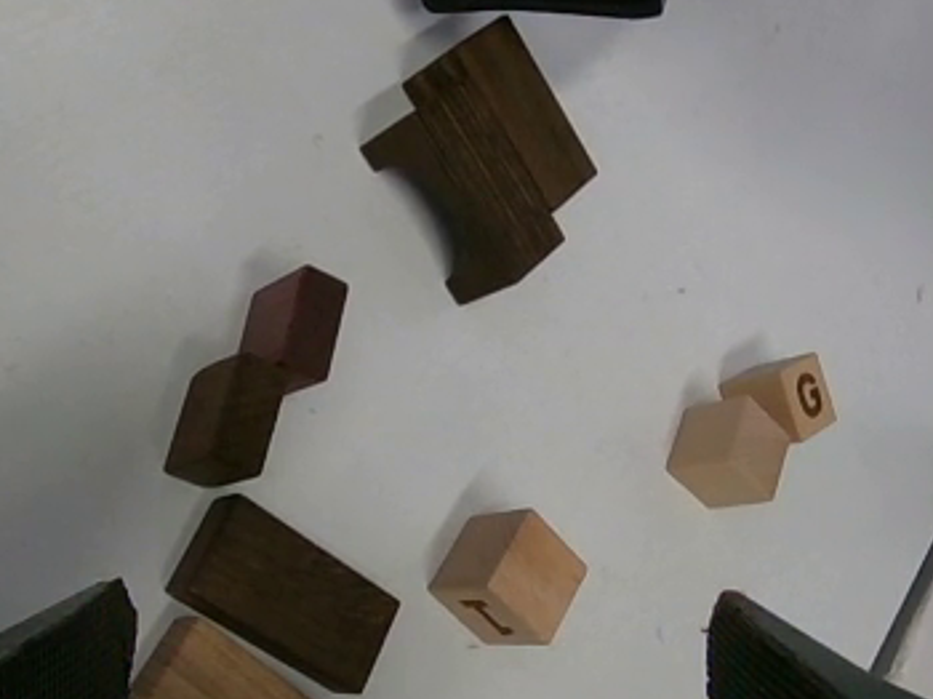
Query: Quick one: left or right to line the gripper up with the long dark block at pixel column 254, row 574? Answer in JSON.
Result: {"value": "left"}
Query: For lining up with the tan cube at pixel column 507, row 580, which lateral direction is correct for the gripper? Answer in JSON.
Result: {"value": "right"}
